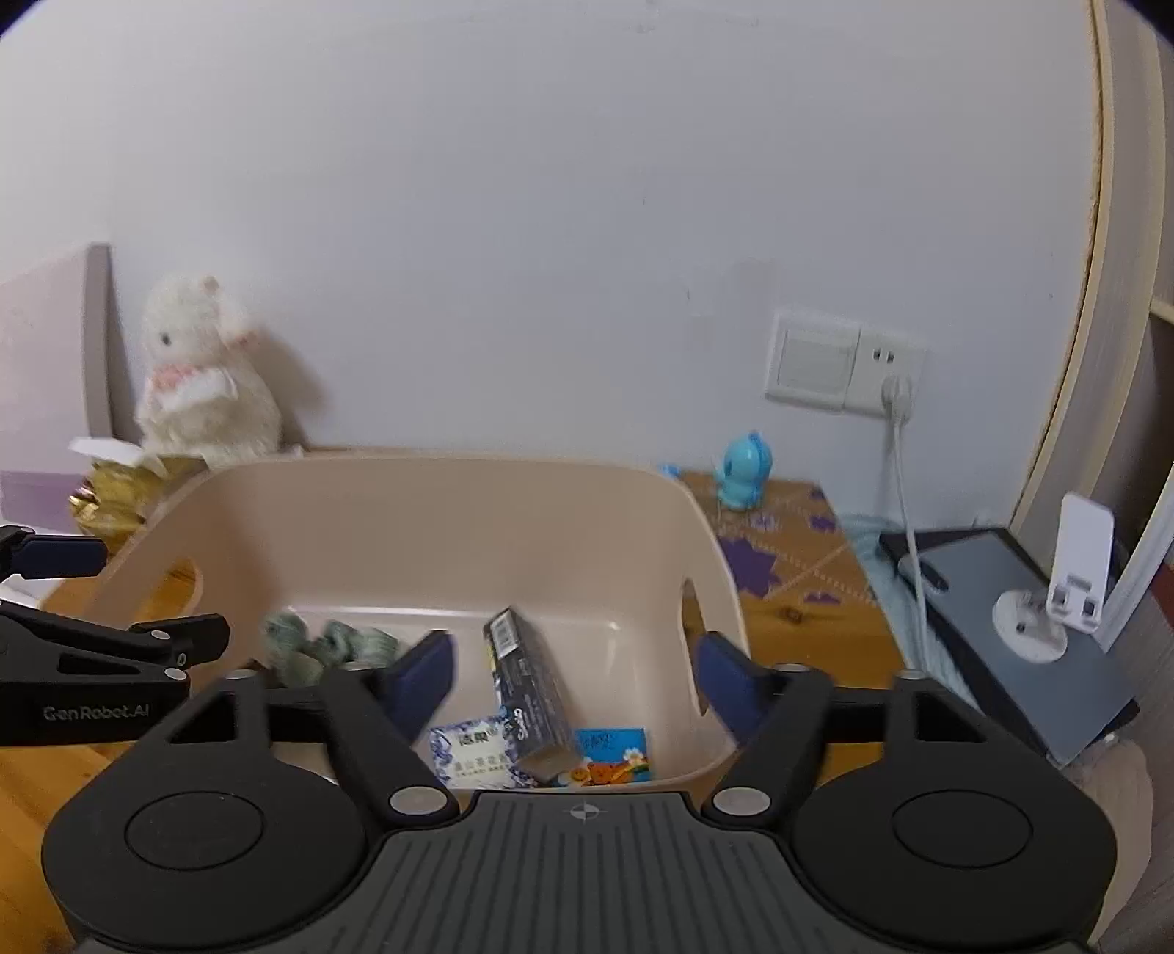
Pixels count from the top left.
If the beige bin at <405, 544> were dragged vertically to the bottom of the photo, would the bottom-left quarter contain it?
yes
If only the right half of the picture were kept, would the part of the beige bin at <405, 544> be cropped out?
yes
